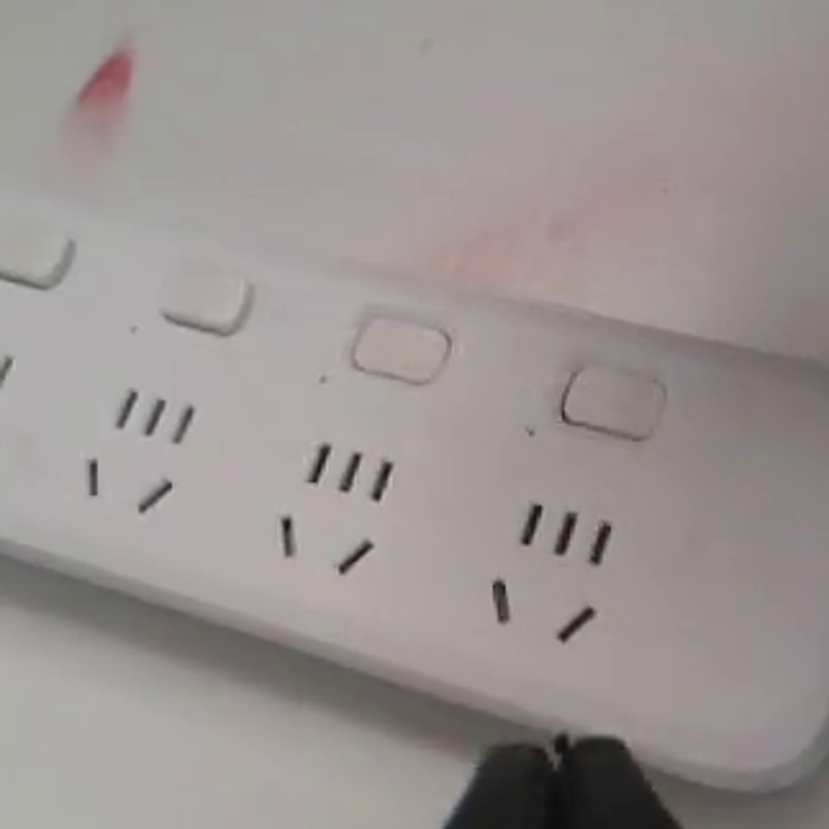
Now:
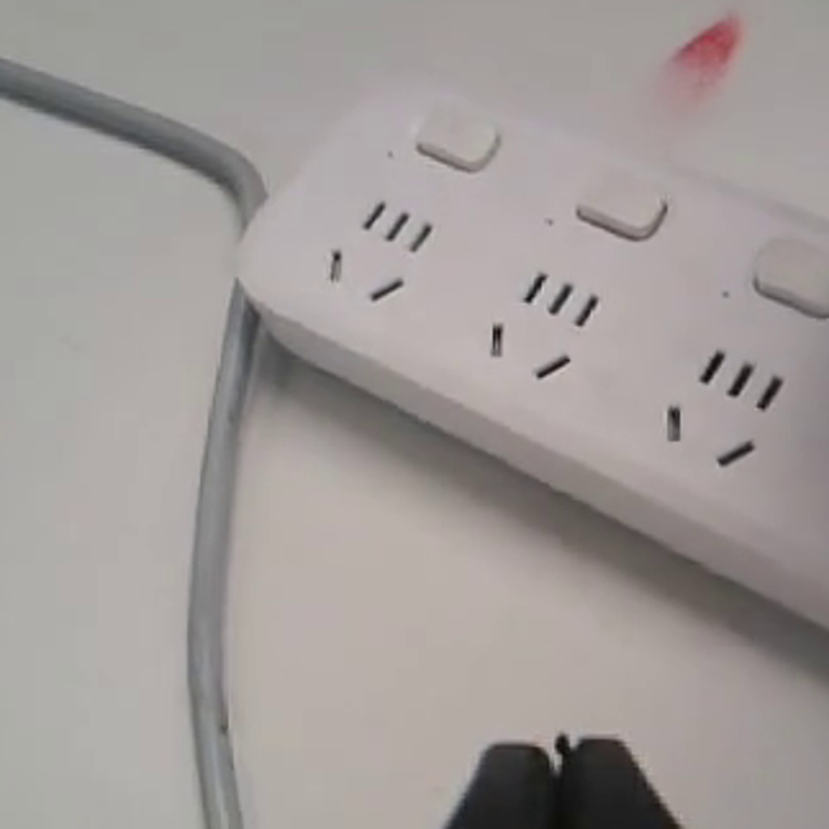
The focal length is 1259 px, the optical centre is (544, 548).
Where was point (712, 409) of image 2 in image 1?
[128, 454]
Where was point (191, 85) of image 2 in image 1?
out of view
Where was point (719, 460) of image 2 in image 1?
[140, 507]
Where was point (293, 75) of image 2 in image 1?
out of view
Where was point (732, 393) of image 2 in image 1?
[147, 433]
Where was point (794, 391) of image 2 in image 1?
[205, 418]
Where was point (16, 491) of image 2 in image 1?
out of view
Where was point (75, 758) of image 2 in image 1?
out of view
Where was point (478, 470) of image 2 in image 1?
out of view
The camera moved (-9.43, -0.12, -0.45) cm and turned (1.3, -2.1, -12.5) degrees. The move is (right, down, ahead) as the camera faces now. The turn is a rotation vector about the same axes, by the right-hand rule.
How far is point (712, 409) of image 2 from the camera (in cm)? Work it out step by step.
Same point in image 1: (128, 454)
Lens distortion: small
Without the rotation = (128, 454) rotated by (-1.3, 2.1, 12.5) degrees = (206, 402)
Disparity in x = 206 - 712 = -506 px
Pixels from centre = 206 - 544 = -338 px
Depth = (focal length · move right - pixels from centre · move ahead) / disparity = (1259 · (-9.43) - (-338) · (-0.45)) / (-506) = (-11872.37 - 152.1) / (-506) = -12024.47 / (-506) = 23.8 cm
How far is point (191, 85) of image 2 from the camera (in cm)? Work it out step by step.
Same point in image 1: out of view, so can't triangulate
Depth by eye ≈ 33.2 cm
